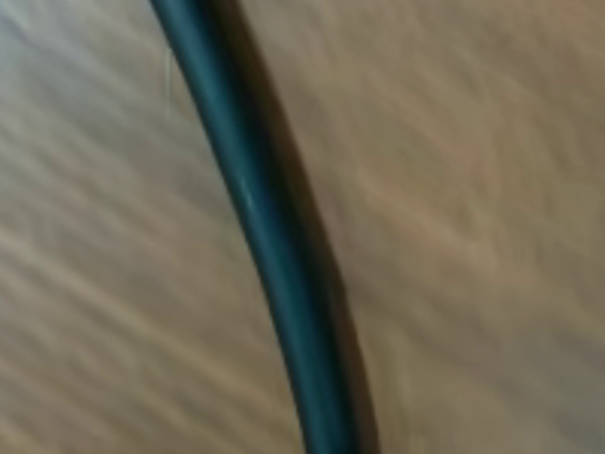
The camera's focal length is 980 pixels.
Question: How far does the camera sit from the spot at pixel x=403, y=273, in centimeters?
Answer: 9.3 centimeters

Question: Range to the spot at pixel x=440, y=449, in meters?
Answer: 0.096 meters

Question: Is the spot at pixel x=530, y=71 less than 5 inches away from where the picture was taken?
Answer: Yes

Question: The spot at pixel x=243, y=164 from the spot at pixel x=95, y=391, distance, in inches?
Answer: 1.1 inches

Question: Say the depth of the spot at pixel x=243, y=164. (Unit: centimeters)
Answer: 9.0 centimeters

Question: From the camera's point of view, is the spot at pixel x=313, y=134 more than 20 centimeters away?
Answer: No

